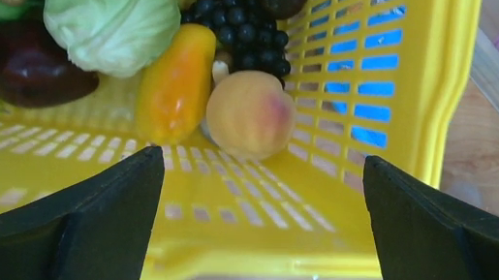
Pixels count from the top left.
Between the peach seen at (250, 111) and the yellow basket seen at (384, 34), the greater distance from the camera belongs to the peach.
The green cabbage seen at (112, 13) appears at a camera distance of 27 cm.
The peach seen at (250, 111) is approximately 8 cm in width.
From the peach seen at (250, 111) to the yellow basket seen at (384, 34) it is 12 cm.
